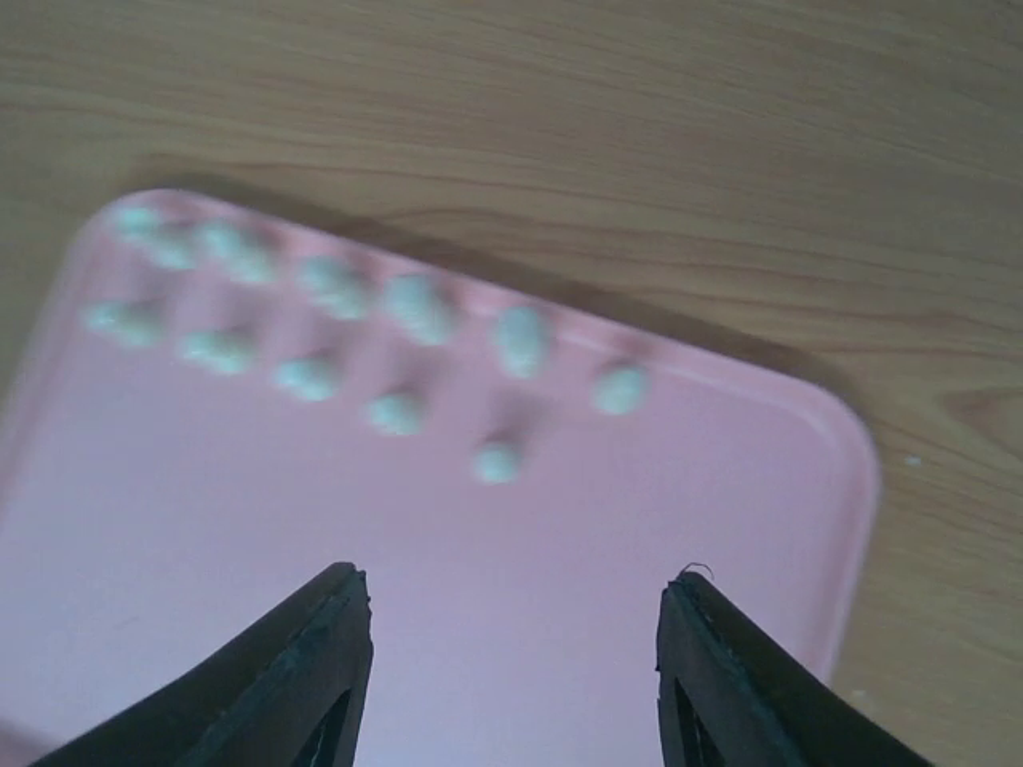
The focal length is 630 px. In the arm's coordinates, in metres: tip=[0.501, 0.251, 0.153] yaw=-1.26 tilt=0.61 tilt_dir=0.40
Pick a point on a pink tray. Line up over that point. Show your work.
Pink tray: pixel (176, 496)
Spot straight below the gripper: (542, 534)
Offset right in the picture ≈ -0.138 m
Offset up in the picture ≈ 0.012 m
Picture right, in the arm's axes = (cos(yaw), sin(yaw)) = (cos(-1.26), sin(-1.26)) = (0.306, -0.952)
Picture up, in the arm's axes = (-sin(yaw), cos(yaw)) = (0.952, 0.306)
Move = offset right × picture right + offset up × picture up = -0.138 × (0.306, -0.952) + 0.012 × (0.952, 0.306) = (-0.031, 0.135) m
Target = tip + move = (0.501, 0.251) + (-0.031, 0.135) = (0.470, 0.386) m
Distance to move = √((-0.031)² + 0.135²) = 0.139 m
Already lined up (within 0.02 m)? 0.139 ≥ 0.02, so no
